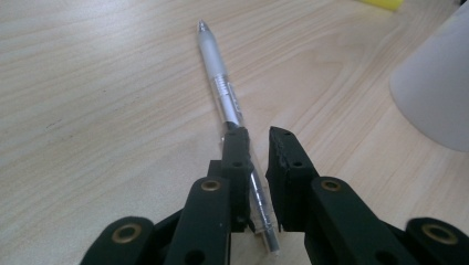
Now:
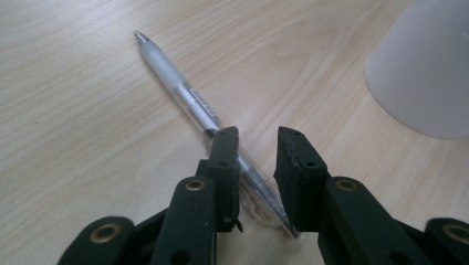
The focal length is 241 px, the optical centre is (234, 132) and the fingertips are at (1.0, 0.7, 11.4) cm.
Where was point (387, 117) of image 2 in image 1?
[409, 126]
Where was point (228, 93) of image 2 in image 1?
[271, 89]
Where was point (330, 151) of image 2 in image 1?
[357, 155]
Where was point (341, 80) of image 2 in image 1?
[370, 89]
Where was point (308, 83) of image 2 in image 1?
[342, 88]
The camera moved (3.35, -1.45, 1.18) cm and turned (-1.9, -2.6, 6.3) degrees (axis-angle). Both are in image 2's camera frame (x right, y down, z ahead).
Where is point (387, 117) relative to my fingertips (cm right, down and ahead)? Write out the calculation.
In image 1: (409, 126)
Lens distortion: small
With the camera's turn undone = (409, 126) rotated by (1.9, 2.6, -6.3) degrees = (425, 97)
Parallax in x = 425 − 387 = 38 px
Pixels from centre = 425 − 234 = 191 px
Depth = (focal length × move right − pixels from centre × move ahead) ÷ parallax = (241 × 3.35 − 191 × 1.18) ÷ 38 = (807.35 − 225.38) ÷ 38 = 581.97 ÷ 38 = 15.3 cm
Right of the camera = (x − centre x) × depth ÷ focal length = (387 − 234) × 15.3 ÷ 241 = 9.7 cm
Down from the camera = (y − centre y) × depth ÷ focal length = (117 − 132) × 15.3 ÷ 241 = -1.0 cm
From the fingertips = (right, down, depth) − fingertips = (9.7, -1.0, 15.3) − (1.0, 0.7, 11.4) = (8.7, -1.7, 3.9) cm
Between the fingers? no
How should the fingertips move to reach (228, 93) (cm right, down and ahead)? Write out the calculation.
In image 1: (271, 89)
Lens distortion: small
With the camera's turn undone = (271, 89) rotated by (1.9, 2.6, -6.3) degrees = (277, 76)
Parallax in x = 277 − 228 = 49 px
Pixels from centre = 277 − 234 = 43 px
Depth = (focal length × move right − pixels from centre × move ahead) ÷ parallax = (241 × 3.35 − 43 × 1.18) ÷ 49 = (807.35 − 50.74) ÷ 49 = 756.61 ÷ 49 = 15.4 cm
Right of the camera = (x − centre x) × depth ÷ focal length = (228 − 234) × 15.4 ÷ 241 = -0.4 cm
Down from the camera = (y − centre y) × depth ÷ focal length = (93 − 132) × 15.4 ÷ 241 = -2.5 cm
From the fingertips = (right, down, depth) − fingertips = (-0.4, -2.5, 15.4) − (1.0, 0.7, 11.4) = (-1.4, -3.2, 4.0) cm
Between the fingers? no
